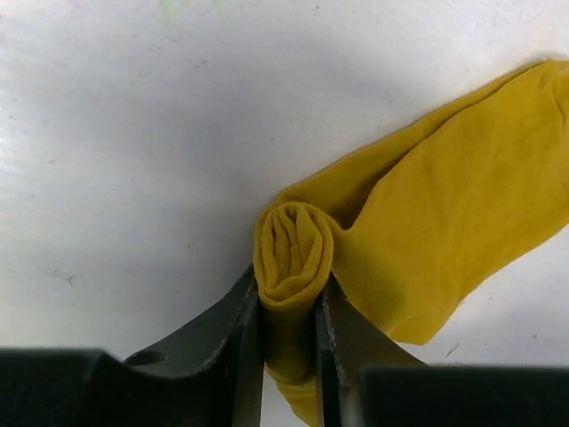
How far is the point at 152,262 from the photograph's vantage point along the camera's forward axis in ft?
0.466

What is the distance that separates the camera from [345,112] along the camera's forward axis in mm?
149

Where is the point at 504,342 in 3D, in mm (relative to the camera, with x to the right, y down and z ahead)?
(117, 69, 232)

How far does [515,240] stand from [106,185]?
0.549 ft

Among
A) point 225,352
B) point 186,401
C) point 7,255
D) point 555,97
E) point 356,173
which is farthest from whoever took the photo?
point 555,97

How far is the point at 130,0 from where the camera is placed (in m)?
0.116

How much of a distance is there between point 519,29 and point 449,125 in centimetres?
4.7

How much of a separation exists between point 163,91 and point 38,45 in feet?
0.100

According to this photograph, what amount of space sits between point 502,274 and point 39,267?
192 millimetres

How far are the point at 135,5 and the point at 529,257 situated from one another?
0.656 feet

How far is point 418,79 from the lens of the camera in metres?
0.155

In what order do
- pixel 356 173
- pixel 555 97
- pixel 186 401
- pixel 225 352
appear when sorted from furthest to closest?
1. pixel 555 97
2. pixel 356 173
3. pixel 225 352
4. pixel 186 401

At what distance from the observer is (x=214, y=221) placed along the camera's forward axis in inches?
5.71

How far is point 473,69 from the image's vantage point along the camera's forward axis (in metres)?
0.163

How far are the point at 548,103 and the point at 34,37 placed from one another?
0.585 ft

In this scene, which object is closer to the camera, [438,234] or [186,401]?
[186,401]

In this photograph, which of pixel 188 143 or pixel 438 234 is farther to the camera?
pixel 438 234

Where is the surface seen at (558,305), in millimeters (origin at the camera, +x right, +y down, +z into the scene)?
(152, 51, 239)

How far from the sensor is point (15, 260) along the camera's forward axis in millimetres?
127

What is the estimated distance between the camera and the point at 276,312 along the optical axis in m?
0.127

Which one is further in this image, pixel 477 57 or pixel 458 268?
pixel 458 268

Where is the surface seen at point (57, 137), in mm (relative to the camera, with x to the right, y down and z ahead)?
(-59, -20, 120)

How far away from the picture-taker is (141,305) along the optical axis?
0.145m
